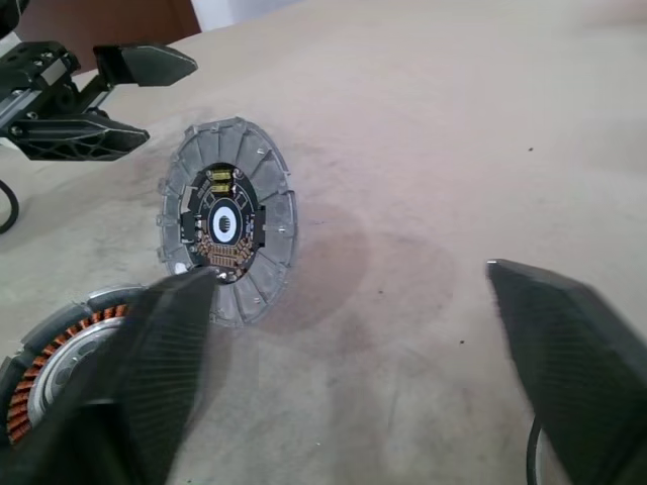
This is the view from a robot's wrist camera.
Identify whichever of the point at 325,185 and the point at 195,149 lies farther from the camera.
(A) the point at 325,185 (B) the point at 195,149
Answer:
(A)
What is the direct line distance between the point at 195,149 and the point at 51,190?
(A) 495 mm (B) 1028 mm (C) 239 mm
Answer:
(C)
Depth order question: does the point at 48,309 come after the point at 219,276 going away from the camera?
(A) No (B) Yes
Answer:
(B)
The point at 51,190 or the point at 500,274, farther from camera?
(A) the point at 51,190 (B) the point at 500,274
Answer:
(A)
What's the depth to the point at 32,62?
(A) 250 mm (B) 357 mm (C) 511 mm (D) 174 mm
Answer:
(A)
